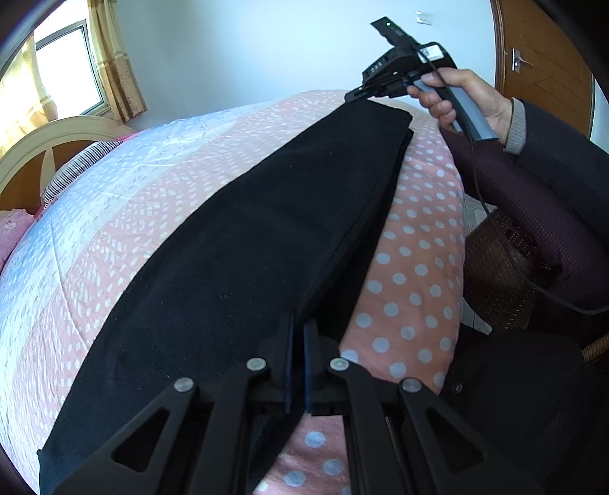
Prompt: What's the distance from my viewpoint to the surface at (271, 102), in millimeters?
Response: 598

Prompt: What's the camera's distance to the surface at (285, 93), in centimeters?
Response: 123.0

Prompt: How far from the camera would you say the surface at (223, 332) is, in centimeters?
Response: 12.8

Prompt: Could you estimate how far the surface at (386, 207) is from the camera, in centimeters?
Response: 19.8

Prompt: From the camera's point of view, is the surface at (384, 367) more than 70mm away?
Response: Yes

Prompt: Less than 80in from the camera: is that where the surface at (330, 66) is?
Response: Yes

